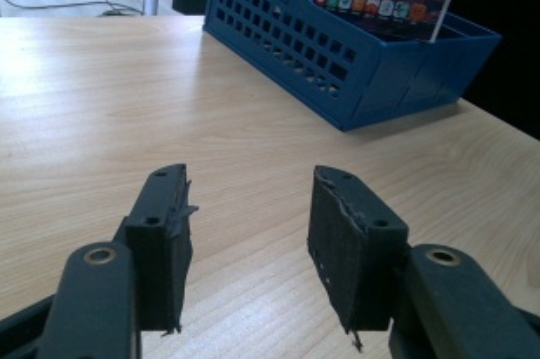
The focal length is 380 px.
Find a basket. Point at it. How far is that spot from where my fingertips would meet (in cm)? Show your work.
Where the fingertips would meet: pixel (243, 185), depth ≈ 10.8 cm
Basket: pixel (366, 79), depth ≈ 34.4 cm
Ahead = object depth − fingertip depth = 34.4 − 10.8 = 23.6 cm
Right of the fingertips ≈ 12.3 cm
Down from the fingertips ≈ -10.8 cm
Total distance = √(ahead² + right² + down²) = √(23.6² + 12.3² + (-10.8)²) = 28.7 cm
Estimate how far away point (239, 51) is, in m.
0.459
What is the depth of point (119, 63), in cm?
38.0
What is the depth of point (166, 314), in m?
0.086
